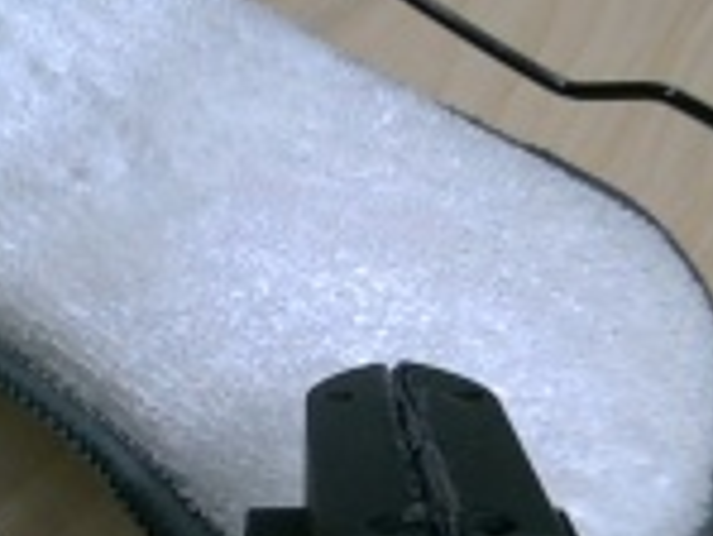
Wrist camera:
How far into the scene is the surface at (538, 69), counting from the camera? Use cm. A rough figure will do. Say it as you would aloud. twenty-two centimetres
The surface at (394, 404) is how far from the camera? Use cm. A rough figure will do. Say it as you would aloud. ten centimetres
Need depth of the surface at (141, 409) from the camera. Use cm. A rough figure will do. Say it as you would aloud. thirteen centimetres
What is the distance between the camera and the surface at (16, 112)? Use cm. A rough figure will do. Say it as you would aloud. sixteen centimetres
The surface at (45, 457) — depth? Use cm. A rough figure will do. Say it as you would aloud. seventeen centimetres
If you measured straight from the surface at (174, 495) to the surface at (538, 69) with a ruler, what would you get? Use cm. A rough figure will do. Say it as you would aloud. fourteen centimetres
